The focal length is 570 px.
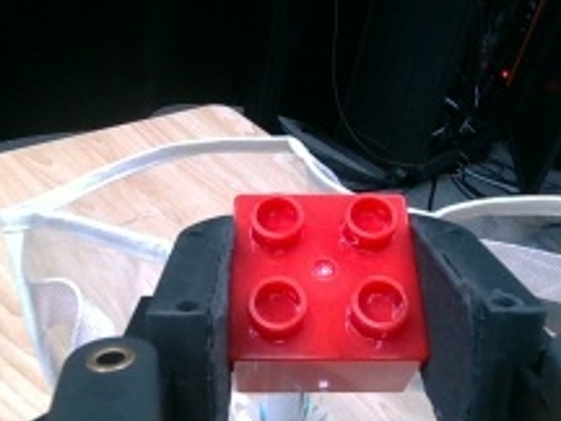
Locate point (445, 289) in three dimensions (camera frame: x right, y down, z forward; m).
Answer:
(0.025, 0.012, 0.084)

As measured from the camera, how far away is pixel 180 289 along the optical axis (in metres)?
0.077

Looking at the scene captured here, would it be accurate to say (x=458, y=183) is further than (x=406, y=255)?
Yes

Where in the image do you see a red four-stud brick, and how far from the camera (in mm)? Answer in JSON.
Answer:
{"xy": [325, 281], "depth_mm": 98}

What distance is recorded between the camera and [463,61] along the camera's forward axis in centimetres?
196.6

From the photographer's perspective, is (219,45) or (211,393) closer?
(211,393)

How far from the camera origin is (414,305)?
95mm

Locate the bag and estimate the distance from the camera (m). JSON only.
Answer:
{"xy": [115, 261], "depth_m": 0.246}

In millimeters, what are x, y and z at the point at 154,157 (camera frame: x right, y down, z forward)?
(-76, -32, 339)

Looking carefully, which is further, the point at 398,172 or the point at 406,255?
the point at 398,172

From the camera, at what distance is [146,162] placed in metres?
0.341

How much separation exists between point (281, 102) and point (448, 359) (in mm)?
1788

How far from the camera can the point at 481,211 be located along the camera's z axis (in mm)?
273

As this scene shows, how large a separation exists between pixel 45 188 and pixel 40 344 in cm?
29.6

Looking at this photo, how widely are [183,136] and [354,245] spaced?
0.560m

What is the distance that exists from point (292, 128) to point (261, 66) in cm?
26.8

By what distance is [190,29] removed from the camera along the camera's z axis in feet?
5.164

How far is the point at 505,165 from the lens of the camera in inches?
84.86

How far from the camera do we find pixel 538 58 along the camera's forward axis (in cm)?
198.7
